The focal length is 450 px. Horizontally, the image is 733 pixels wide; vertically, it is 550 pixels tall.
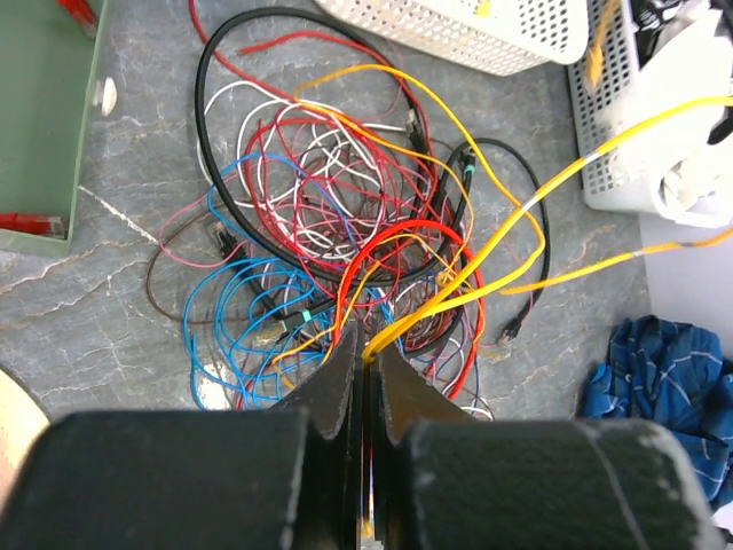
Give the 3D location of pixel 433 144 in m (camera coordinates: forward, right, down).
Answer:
(0.456, 0.061, -0.134)

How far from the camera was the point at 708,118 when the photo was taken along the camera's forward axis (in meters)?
0.551

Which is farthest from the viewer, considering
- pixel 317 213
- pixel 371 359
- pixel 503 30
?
pixel 503 30

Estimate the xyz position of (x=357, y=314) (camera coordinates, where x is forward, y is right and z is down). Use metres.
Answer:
(0.368, -0.012, 0.031)

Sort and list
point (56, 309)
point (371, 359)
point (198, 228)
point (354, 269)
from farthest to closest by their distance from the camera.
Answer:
point (354, 269) > point (198, 228) > point (56, 309) > point (371, 359)

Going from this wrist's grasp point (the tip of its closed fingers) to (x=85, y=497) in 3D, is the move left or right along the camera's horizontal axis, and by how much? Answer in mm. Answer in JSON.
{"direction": "left", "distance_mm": 18}

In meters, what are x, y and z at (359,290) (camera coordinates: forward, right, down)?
(0.350, -0.011, 0.011)

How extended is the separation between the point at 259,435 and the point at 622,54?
0.653 m

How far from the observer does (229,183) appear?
324mm

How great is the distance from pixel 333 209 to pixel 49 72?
203mm

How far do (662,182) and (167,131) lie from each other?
0.633 metres

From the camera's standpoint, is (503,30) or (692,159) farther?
(692,159)

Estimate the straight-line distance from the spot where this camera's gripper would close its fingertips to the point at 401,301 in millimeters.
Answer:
251

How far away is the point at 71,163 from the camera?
0.269 meters

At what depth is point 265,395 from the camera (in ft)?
1.053

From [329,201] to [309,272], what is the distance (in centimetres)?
7.2

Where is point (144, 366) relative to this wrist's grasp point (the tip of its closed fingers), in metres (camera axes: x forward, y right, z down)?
(0.132, -0.142, 0.038)

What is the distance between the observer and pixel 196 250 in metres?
0.308

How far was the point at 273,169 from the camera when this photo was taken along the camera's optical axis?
34.5 centimetres

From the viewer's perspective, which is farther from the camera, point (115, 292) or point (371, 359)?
point (115, 292)

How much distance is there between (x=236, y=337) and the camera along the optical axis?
12.39 inches

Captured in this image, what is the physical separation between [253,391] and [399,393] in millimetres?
243

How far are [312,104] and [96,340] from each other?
0.235m

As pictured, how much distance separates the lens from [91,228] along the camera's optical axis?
27.3 centimetres

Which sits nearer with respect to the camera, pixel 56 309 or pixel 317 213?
pixel 56 309

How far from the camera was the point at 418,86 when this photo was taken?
44.5cm

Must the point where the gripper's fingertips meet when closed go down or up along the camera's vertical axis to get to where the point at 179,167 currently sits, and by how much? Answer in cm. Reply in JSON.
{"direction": "up", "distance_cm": 9.4}
